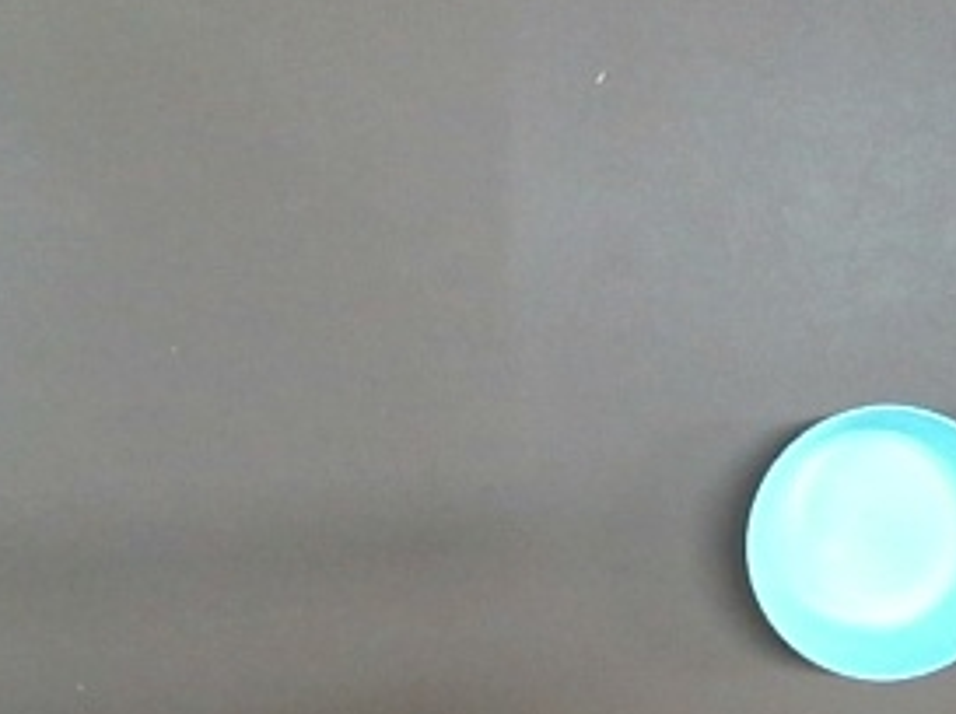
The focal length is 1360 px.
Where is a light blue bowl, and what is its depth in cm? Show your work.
Pixel: (880, 540)
Opposite edges: (885, 407), (885, 680)
Size in the image = 680 - 407 = 273 px
Actual size ≈ 12.3 cm
Depth = focal length · actual size / size in the image = 1360 · 12.3 / 273 = 61.3 cm
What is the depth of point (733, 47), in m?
0.602
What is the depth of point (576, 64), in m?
0.603
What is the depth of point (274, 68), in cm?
60.6
